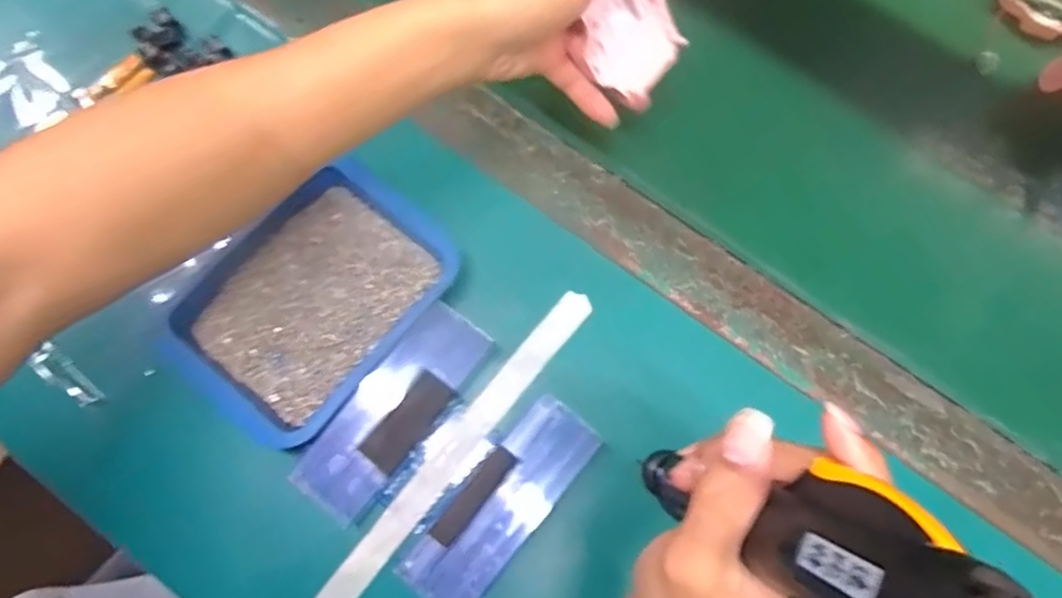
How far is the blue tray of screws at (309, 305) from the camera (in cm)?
38.9
